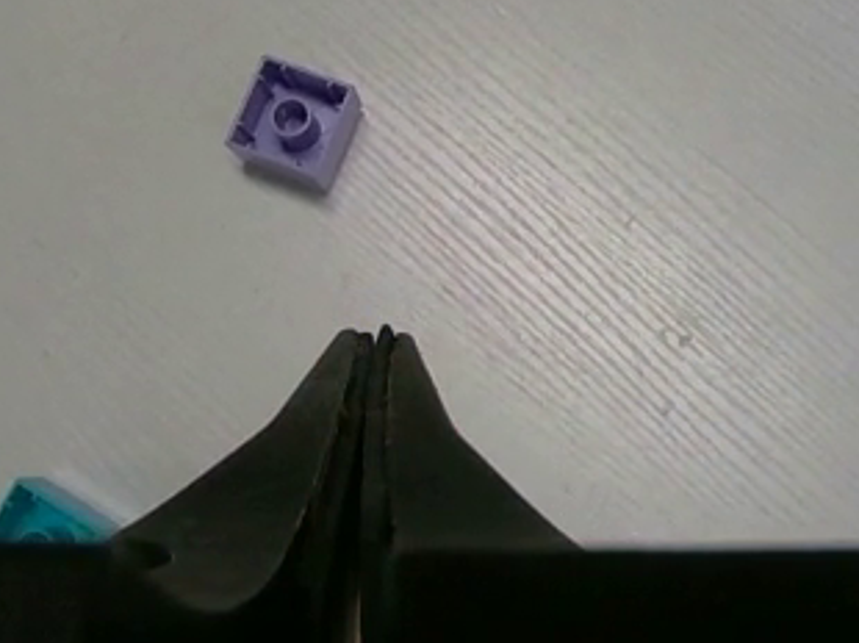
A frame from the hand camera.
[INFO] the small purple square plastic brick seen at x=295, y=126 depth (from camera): 35.4 centimetres
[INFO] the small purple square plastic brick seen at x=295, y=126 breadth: 3.6 centimetres
